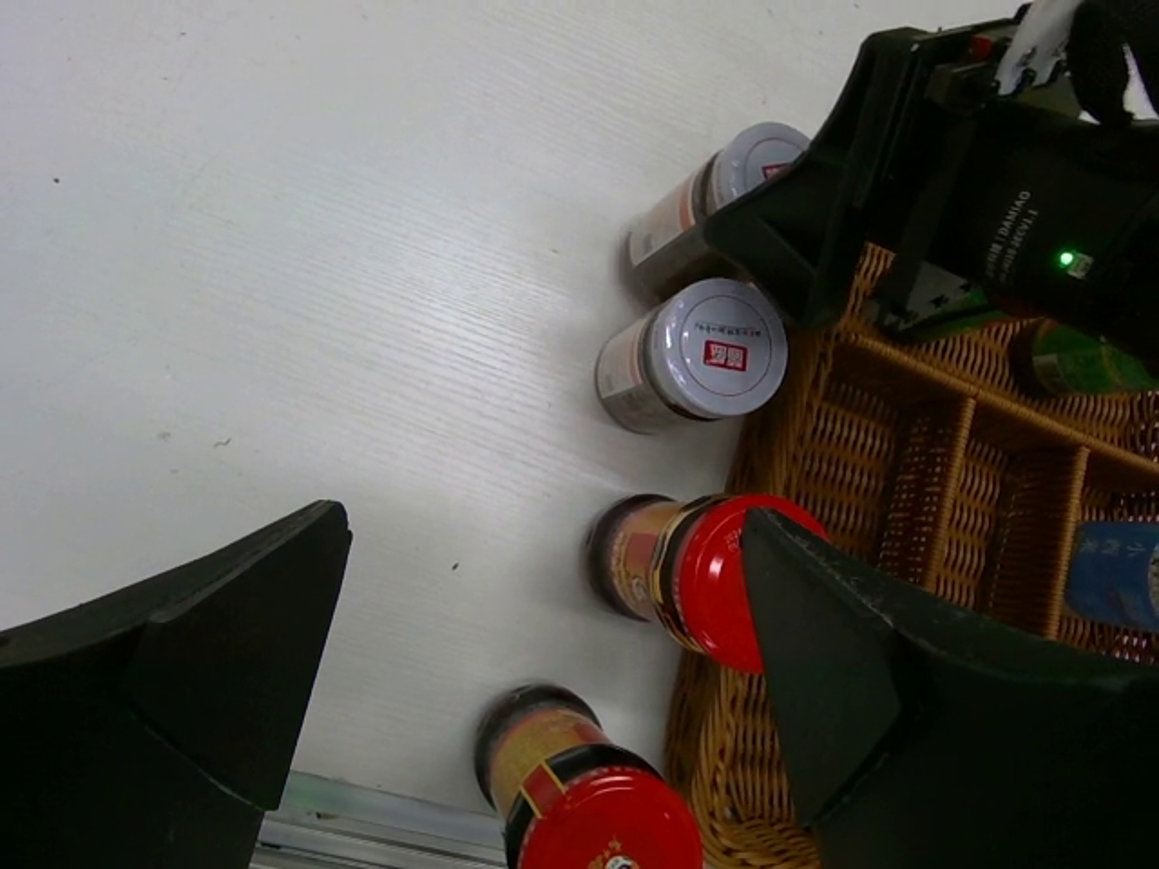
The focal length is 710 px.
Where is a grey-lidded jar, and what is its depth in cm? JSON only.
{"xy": [707, 357], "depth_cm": 30.5}
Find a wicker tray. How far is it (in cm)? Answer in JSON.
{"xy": [951, 480], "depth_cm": 37.8}
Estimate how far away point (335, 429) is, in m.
0.355
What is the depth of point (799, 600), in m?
0.112
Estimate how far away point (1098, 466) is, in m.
0.427
